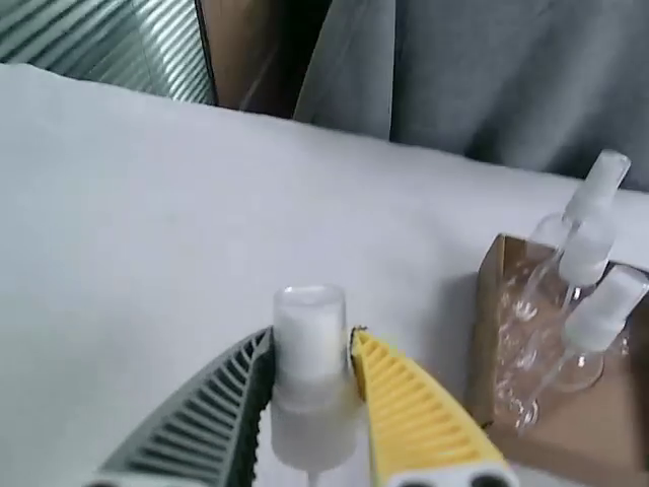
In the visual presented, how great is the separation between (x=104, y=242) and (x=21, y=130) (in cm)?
17.2

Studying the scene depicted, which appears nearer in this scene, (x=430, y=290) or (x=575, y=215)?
(x=575, y=215)

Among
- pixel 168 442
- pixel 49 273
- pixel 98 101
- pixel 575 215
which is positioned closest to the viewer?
pixel 168 442

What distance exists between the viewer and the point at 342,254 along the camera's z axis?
383 mm

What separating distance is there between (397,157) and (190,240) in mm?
213

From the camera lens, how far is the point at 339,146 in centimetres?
45.7

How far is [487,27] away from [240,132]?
0.827 feet

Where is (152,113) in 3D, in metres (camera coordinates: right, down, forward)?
(-0.176, -0.135, 0.468)

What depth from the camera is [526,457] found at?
0.284m

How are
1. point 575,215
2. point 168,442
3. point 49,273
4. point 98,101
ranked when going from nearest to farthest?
point 168,442
point 575,215
point 49,273
point 98,101

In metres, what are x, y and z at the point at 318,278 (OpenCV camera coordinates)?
(-0.005, 0.027, 0.368)

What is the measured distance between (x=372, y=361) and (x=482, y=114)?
1.405 feet

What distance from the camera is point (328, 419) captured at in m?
0.125

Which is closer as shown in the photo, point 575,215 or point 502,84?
point 575,215

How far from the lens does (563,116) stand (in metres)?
0.458

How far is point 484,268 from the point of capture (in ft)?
1.169

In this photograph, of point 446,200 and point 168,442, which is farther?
point 446,200

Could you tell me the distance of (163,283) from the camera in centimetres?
35.9

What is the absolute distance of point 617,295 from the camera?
228 millimetres

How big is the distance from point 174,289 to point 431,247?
213 mm

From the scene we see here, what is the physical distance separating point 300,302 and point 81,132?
1.376 feet

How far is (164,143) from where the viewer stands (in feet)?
1.460

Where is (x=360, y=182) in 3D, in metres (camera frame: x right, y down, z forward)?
(0.033, -0.060, 0.431)
